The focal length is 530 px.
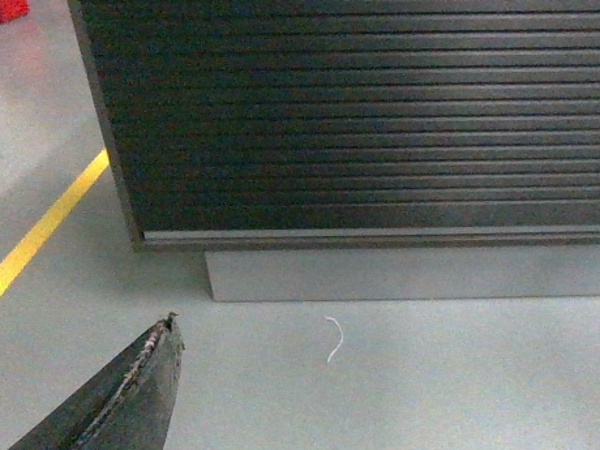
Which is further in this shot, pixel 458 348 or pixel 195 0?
pixel 458 348

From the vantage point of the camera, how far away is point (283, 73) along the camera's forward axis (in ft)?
2.23

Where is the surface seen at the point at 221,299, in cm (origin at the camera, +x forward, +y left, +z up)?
(94.7, 13.9, -13.2)

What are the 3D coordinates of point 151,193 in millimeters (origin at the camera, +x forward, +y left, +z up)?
(793, 218, 47)

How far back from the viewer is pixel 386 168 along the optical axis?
74.3 centimetres

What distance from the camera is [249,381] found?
0.80 metres

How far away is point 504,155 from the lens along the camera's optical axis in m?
0.72

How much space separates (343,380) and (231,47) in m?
0.50

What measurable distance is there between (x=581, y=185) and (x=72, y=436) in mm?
804

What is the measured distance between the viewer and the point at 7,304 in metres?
0.99

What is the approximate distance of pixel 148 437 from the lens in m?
0.09

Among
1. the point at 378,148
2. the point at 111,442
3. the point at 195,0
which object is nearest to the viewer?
the point at 111,442

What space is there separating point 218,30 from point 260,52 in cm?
5.7

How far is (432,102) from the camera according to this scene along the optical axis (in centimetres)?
68.8

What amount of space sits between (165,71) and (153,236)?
0.27m

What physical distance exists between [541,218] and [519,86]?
0.708 ft

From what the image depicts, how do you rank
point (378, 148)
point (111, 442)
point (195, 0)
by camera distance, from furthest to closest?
point (378, 148) → point (195, 0) → point (111, 442)

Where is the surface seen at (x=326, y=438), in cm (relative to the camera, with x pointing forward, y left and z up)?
(70.8, -3.6, -28.9)

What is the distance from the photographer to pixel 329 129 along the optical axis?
71.8 centimetres

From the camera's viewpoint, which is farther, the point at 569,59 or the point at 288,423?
the point at 288,423

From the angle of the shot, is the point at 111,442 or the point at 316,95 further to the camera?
the point at 316,95

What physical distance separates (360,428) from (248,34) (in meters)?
0.54

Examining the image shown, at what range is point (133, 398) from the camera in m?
0.09
